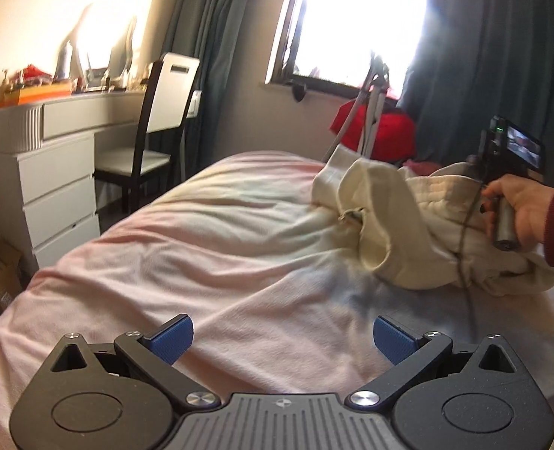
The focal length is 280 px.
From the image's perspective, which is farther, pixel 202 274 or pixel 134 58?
pixel 134 58

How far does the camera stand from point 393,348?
10.8 centimetres

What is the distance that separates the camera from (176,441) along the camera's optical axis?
0.135ft

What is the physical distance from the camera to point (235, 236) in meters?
0.300

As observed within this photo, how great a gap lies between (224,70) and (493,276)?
1.735 m

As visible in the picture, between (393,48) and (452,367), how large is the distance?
6.074 feet

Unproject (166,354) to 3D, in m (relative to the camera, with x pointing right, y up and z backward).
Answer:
(-0.047, -0.054, -0.103)

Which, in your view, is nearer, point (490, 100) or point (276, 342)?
point (276, 342)

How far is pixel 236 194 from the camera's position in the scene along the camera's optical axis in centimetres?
38.9

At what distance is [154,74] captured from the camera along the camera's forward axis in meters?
0.928

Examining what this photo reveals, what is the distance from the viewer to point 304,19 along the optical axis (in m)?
1.467

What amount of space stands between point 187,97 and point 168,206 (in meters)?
1.127

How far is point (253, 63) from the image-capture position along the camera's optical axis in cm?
156.5

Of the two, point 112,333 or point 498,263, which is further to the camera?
point 498,263

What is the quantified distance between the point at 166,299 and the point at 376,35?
6.090 feet

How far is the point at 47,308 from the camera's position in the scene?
0.159 metres

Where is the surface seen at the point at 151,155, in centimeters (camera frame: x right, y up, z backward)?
(-65.5, 37.3, -134.1)

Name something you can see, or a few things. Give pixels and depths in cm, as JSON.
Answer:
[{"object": "pink bed sheet", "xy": [226, 259], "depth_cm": 26.1}, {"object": "crumpled cream garment", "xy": [402, 214], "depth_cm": 29.7}, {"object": "white dresser", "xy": [53, 169], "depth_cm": 72.2}, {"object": "chair", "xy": [158, 124], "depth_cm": 111.3}]
